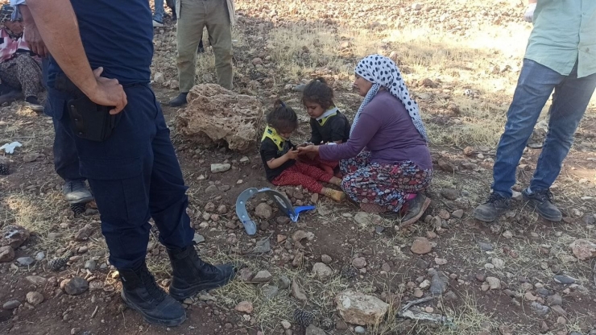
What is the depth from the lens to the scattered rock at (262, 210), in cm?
323.8
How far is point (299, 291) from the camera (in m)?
2.610
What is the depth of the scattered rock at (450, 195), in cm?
352.5
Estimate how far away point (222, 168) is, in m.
3.816
